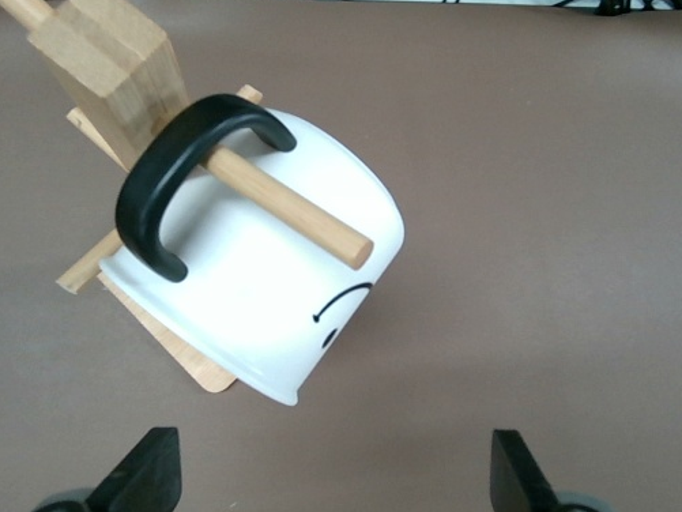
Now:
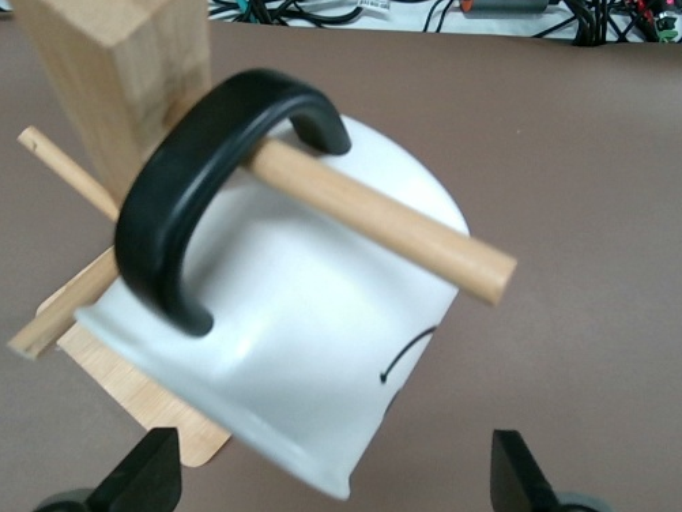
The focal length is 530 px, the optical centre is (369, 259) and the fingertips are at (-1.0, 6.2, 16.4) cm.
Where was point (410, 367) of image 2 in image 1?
[348, 314]
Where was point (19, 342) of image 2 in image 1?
[64, 281]
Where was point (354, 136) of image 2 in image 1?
[299, 137]
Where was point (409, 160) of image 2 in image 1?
[346, 154]
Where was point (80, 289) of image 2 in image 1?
[108, 244]
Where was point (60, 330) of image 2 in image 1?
[93, 273]
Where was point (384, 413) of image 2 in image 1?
[322, 346]
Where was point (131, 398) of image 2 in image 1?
[163, 333]
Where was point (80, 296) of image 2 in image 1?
[107, 249]
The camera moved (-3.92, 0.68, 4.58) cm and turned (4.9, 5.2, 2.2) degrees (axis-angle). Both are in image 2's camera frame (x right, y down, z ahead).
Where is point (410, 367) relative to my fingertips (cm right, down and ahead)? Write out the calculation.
Same point in image 1: (348, 314)
Lens distortion: small
With the camera's turn undone = (348, 314) rotated by (-4.9, -5.2, -2.2) degrees = (302, 363)
Shift in x = 302 - 410 = -108 px
Pixels from centre = 302 - 369 = -67 px
Depth = (focal length * move right - pixels from centre * move ahead) / shift = (530 * (-3.92) - (-67) * 4.58) / (-108) = (-2077.6 - (-306.86)) / (-108) = -1770.74 / (-108) = 16.4 cm
Right of the camera = (x - centre x) * depth / focal length = (410 - 369) * 16.4 / 530 = 1.3 cm
Down from the camera = (y - centre y) * depth / focal length = (367 - 259) * 16.4 / 530 = 3.3 cm
From the fingertips = (right, down, depth) - fingertips = (1.3, 3.3, 16.4) - (-1.0, 6.2, 16.4) = (2.3, -2.9, 0.0) cm
Between the fingers? no
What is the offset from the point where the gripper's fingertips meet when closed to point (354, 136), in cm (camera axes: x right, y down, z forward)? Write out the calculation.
Same point in image 1: (299, 137)
Lens distortion: small
With the camera's turn undone = (299, 137) rotated by (-4.9, -5.2, -2.2) degrees = (247, 186)
Shift in x = 247 - 354 = -107 px
Pixels from centre = 247 - 369 = -122 px
Depth = (focal length * move right - pixels from centre * move ahead) / shift = (530 * (-3.92) - (-122) * 4.58) / (-107) = (-2077.6 - (-558.76)) / (-107) = -1518.84 / (-107) = 14.2 cm
Right of the camera = (x - centre x) * depth / focal length = (354 - 369) * 14.2 / 530 = -0.4 cm
Down from the camera = (y - centre y) * depth / focal length = (136 - 259) * 14.2 / 530 = -3.3 cm
From the fingertips = (right, down, depth) - fingertips = (-0.4, -3.3, 14.2) - (-1.0, 6.2, 16.4) = (0.6, -9.5, -2.2) cm
Between the fingers? no
